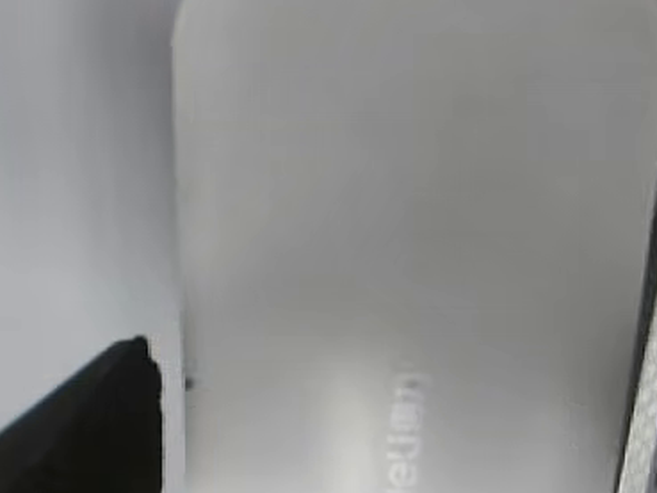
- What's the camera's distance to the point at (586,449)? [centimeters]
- about 13.3 cm
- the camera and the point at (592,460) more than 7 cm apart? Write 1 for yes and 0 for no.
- 1
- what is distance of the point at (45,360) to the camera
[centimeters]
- about 17.0 cm
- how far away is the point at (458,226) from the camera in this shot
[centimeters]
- about 11.9 cm
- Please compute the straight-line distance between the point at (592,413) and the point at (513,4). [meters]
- about 0.062 m
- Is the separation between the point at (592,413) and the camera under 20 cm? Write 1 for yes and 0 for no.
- 1
